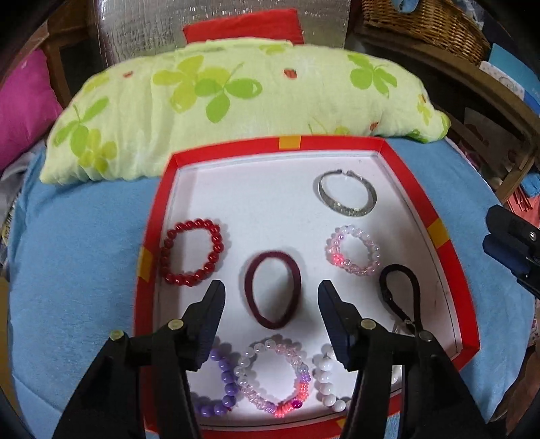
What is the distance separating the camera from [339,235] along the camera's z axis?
172mm

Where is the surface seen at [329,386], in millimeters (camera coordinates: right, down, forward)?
(41, 107, 109)

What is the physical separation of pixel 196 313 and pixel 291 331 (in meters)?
0.077

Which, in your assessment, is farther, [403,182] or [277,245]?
[403,182]

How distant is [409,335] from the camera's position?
0.121 metres

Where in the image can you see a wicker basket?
(425,27)

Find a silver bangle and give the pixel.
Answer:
(347,210)

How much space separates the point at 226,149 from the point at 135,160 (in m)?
0.123

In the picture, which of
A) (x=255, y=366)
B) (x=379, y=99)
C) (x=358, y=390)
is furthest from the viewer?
(x=379, y=99)

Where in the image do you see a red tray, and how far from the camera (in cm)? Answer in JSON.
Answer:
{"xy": [337, 141], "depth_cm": 22.3}

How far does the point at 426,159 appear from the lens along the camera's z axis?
0.272 meters

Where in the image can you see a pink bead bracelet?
(337, 258)

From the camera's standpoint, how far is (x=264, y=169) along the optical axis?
0.221 m

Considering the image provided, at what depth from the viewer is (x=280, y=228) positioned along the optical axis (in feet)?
0.589

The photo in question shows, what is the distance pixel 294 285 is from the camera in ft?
0.493

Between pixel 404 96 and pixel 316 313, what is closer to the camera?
pixel 316 313

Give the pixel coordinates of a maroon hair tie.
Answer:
[266,322]

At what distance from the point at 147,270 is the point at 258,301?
0.090m

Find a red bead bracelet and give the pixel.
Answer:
(196, 225)

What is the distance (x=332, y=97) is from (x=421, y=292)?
0.253 meters

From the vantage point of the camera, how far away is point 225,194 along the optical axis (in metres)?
0.203

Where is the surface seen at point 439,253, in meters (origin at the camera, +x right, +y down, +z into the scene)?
(0.168, 0.021, 0.153)

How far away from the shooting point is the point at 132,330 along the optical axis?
107mm
